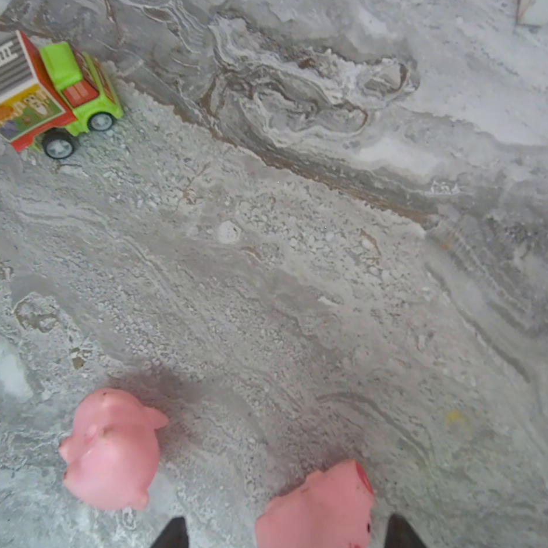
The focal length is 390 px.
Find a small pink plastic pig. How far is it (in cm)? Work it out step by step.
Pixel: (313, 523)
Endpoints: (255, 531), (370, 520)
Span in the image = sqrt((370 - 255)^2 + (531 - 520)^2) = 116 px
Physical span: about 3.9 cm
Depth = focal length * physical span / span in the image = 390 * 3.9 / 116 = 13.1 cm
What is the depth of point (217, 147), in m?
0.184
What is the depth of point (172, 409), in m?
0.168
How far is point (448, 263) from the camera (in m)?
0.167
